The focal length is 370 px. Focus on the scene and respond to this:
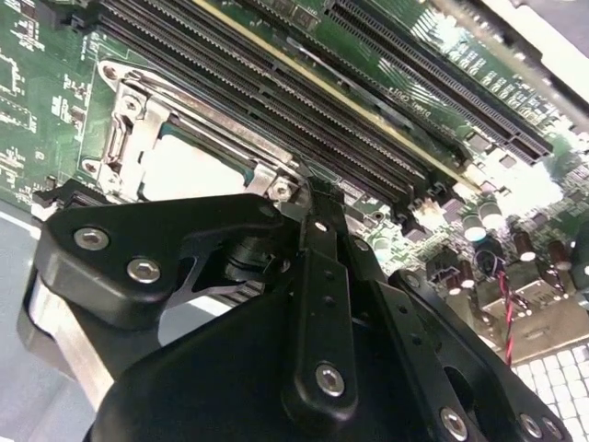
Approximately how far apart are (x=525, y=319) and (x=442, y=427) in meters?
0.138

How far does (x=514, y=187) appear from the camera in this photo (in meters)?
0.145

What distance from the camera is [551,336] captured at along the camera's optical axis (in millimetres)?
155

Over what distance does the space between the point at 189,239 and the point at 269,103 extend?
2.83 inches

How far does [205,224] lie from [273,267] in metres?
0.029

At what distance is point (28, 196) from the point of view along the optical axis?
0.662 feet

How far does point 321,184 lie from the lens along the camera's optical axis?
0.493 ft

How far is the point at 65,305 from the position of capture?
0.067 m

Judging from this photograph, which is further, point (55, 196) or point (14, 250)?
point (14, 250)

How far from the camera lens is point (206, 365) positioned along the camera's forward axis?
6.2cm

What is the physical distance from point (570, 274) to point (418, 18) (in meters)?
0.130

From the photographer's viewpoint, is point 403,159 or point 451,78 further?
point 403,159

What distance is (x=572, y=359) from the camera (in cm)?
14.6

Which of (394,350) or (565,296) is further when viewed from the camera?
(565,296)

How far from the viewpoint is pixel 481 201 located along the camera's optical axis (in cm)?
15.2

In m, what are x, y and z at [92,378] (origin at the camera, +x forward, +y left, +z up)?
(0.064, 0.036, -0.028)

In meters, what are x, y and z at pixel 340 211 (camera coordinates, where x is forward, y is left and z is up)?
(0.141, -0.018, 0.003)

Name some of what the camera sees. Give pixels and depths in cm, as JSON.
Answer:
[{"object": "cover", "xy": [138, 125], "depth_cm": 14.8}]
